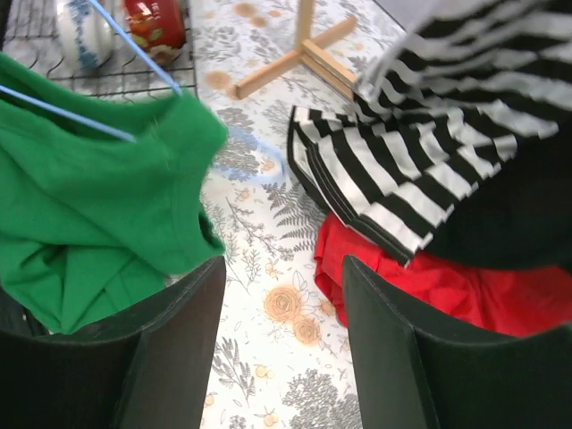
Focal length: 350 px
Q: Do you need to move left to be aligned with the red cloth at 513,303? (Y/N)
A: N
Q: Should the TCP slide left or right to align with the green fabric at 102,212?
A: left
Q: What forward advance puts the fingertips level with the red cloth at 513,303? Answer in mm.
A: roughly 98 millimeters
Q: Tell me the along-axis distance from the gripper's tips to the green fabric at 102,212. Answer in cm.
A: roughly 11.6 centimeters
